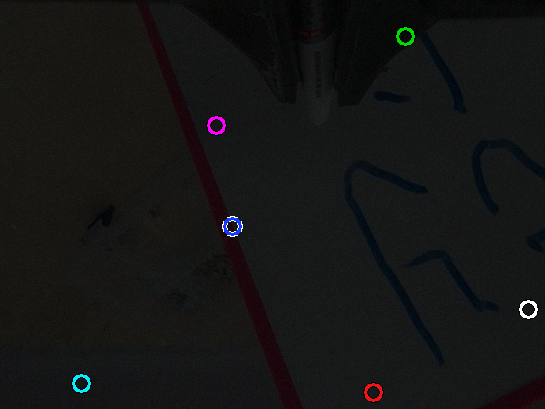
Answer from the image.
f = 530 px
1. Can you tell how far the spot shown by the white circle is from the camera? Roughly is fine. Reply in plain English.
The spot shown by the white circle sits about 0.15 m away.
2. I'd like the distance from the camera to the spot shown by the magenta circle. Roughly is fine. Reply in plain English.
It's about 0.22 m away.
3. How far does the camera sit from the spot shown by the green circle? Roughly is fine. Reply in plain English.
About 0.09 m.
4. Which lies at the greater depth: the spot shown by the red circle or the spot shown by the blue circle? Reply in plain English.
I think the spot shown by the blue circle.
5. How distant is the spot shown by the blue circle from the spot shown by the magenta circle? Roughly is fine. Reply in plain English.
That's roughly 0.05 m.
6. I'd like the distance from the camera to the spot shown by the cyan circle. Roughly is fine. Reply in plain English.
Its depth is about 0.52 m.
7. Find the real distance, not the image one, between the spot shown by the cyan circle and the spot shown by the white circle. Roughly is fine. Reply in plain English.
~0.47 m
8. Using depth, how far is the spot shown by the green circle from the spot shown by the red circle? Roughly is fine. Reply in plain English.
Close to 0.12 m.
